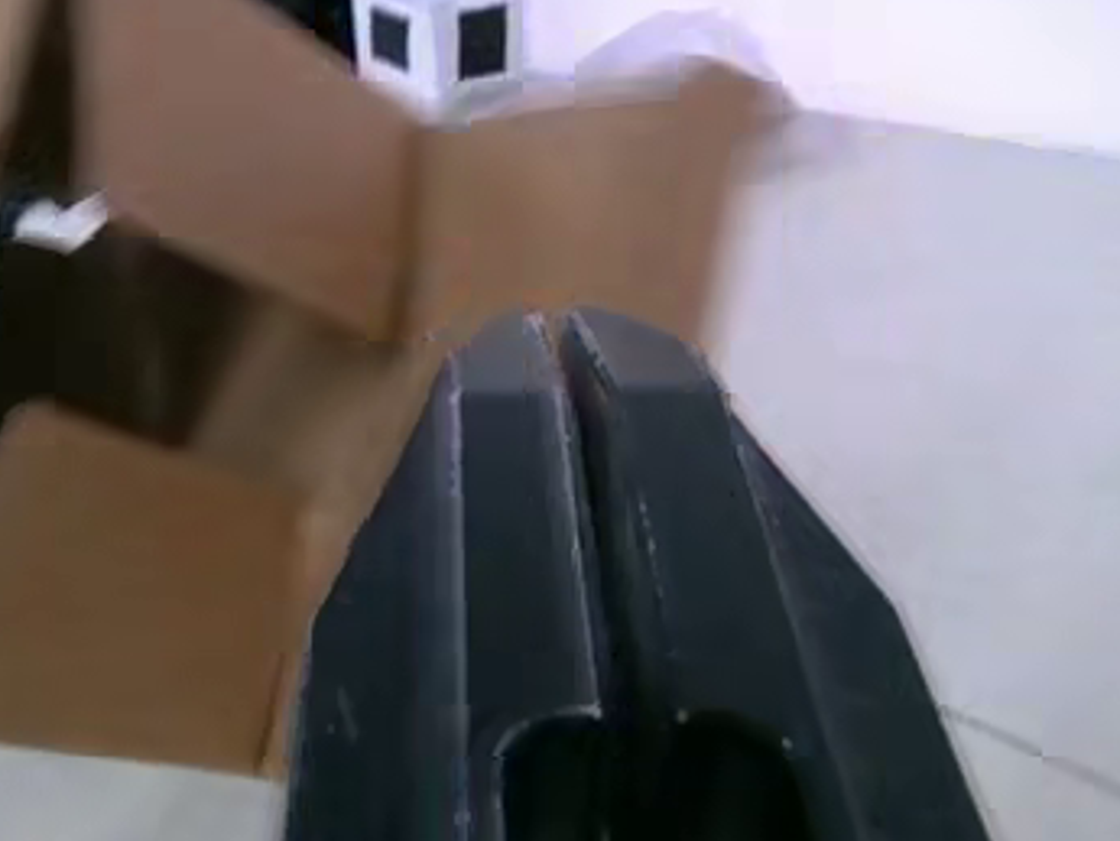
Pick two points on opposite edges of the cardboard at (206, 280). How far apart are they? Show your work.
Physical span: about 10.2 cm
Edge pixels: (80, 750), (278, 17)
Span in the image = sqrt((278 - 80)^2 + (750 - 17)^2) = 759 px
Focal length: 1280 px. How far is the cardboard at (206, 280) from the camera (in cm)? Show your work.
Depth = focal length * physical span / span in the image = 1280 * 10.2 / 759 = 17.2 cm
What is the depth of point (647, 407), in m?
0.08
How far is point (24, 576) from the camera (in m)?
0.16
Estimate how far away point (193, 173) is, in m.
0.17
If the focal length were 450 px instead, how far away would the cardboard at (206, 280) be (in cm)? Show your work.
Depth = focal length * physical span / span in the image = 450 * 10.2 / 759 = 6.0 cm
